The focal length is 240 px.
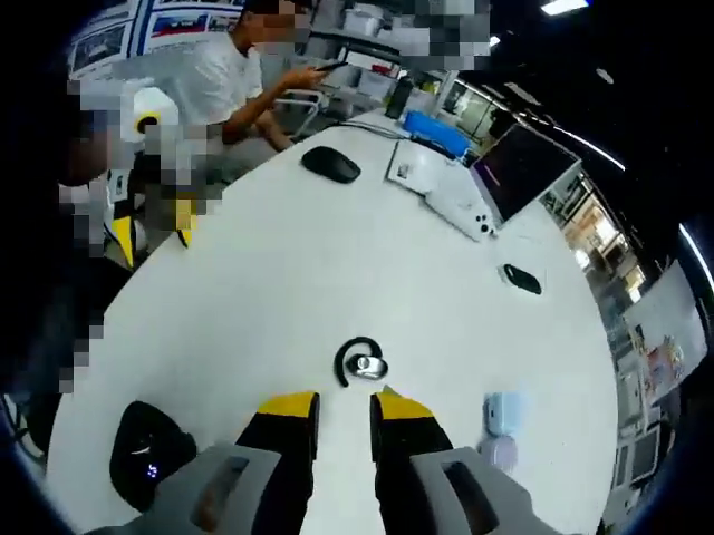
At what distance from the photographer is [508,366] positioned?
0.23 metres

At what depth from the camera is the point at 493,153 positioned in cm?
50.3

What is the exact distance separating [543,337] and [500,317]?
5.11 inches

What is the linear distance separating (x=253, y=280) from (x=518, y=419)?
1.005 feet

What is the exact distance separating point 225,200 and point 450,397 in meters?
0.33

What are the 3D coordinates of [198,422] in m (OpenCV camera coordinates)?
(-0.108, 0.101, 0.121)

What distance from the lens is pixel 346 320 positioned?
0.688 ft

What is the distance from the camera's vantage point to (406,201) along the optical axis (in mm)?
372

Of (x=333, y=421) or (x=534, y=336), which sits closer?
(x=333, y=421)

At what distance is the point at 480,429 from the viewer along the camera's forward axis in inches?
6.97

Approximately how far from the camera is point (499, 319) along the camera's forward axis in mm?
276

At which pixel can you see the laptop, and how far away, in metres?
(521, 171), 0.364 metres

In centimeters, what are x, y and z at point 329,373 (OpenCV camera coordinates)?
(-1.5, 7.3, 17.7)

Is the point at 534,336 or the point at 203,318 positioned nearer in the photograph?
the point at 203,318

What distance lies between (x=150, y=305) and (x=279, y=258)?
137 millimetres

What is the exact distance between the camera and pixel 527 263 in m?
0.41

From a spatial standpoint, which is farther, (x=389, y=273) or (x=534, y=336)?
(x=534, y=336)

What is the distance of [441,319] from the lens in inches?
9.62
